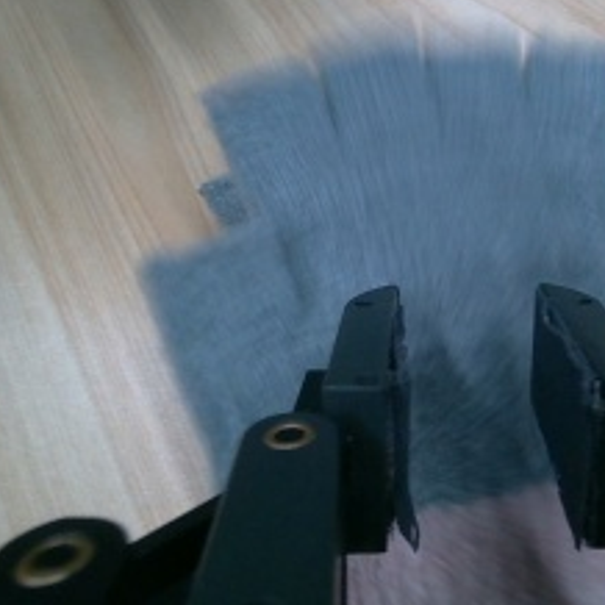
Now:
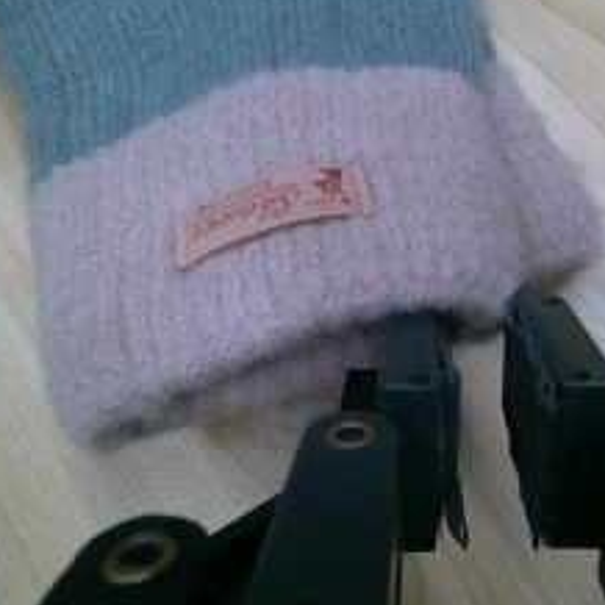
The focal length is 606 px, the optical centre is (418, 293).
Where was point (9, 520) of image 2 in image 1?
out of view
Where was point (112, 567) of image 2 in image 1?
on the gripper
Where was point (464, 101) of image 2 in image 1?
out of view
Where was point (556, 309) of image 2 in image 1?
on the gripper
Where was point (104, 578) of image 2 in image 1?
on the gripper
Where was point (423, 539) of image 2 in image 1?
on the gripper
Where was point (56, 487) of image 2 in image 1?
out of view
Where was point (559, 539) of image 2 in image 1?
on the gripper
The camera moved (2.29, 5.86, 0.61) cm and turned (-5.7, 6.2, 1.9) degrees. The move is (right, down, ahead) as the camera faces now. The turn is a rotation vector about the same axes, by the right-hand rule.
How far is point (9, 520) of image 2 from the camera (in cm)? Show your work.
Same point in image 1: out of view, so can't triangulate
Estimated depth ≈ 11.5 cm
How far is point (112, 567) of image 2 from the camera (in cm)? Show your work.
Same point in image 1: it moves with the camera, so can't triangulate
Estimated depth ≈ 5.5 cm
